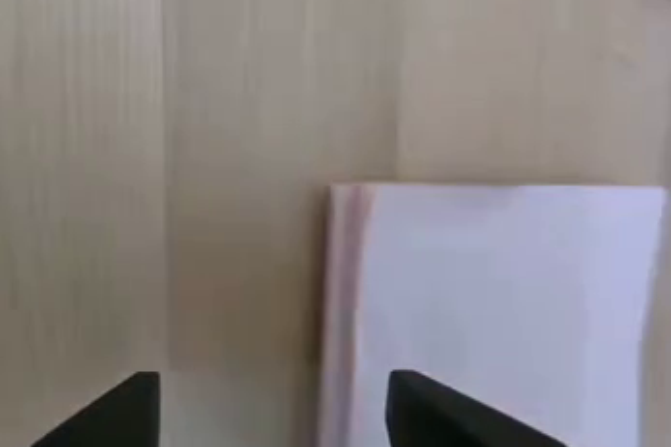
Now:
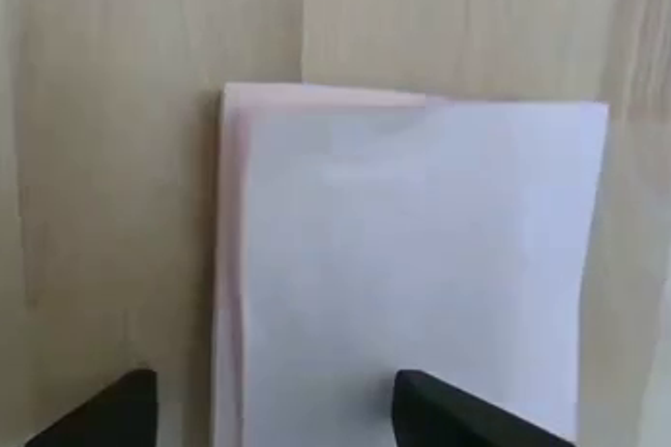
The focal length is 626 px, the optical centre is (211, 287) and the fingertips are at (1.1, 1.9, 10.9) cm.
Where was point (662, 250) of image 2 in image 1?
out of view
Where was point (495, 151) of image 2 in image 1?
[566, 226]
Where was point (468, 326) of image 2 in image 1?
[541, 367]
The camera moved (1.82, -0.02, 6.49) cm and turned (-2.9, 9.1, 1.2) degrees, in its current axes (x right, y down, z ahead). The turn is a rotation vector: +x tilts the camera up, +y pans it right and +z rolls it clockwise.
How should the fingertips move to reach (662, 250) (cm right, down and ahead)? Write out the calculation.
Match in image 1: out of view, so can't triangulate
Depth ≈ 13.3 cm
Right of the camera = (x - centre x) · depth / focal length = (662 - 211) · 13.3 / 626 = 9.6 cm
Down from the camera = (y - centre y) · depth / focal length = (250 - 287) · 13.3 / 626 = -0.8 cm
Offset = (right, down, depth) - fingertips = (9.6, -0.8, 13.3) - (1.1, 1.9, 10.9) = (8.5, -2.7, 2.4) cm
Between the fingers? no
